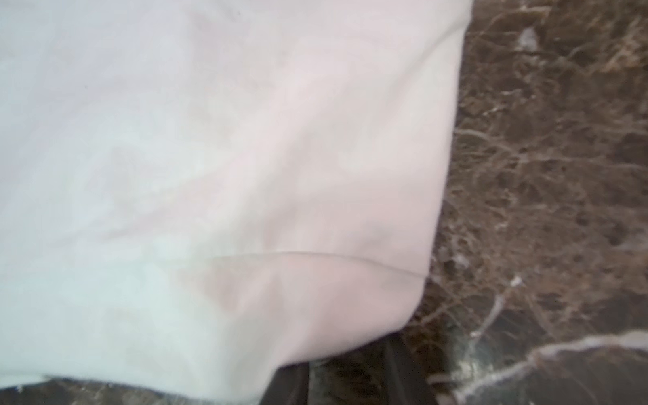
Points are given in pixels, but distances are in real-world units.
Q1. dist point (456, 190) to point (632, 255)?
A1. About 6.0 cm, straight-line.

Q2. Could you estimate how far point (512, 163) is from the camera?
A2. 9.1 cm, roughly.

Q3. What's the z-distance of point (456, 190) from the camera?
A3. Maybe 9.4 cm.

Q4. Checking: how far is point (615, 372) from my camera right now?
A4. Around 8.6 cm.

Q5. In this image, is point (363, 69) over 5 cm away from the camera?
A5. Yes.

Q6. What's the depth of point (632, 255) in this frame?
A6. It's 8.4 cm away.

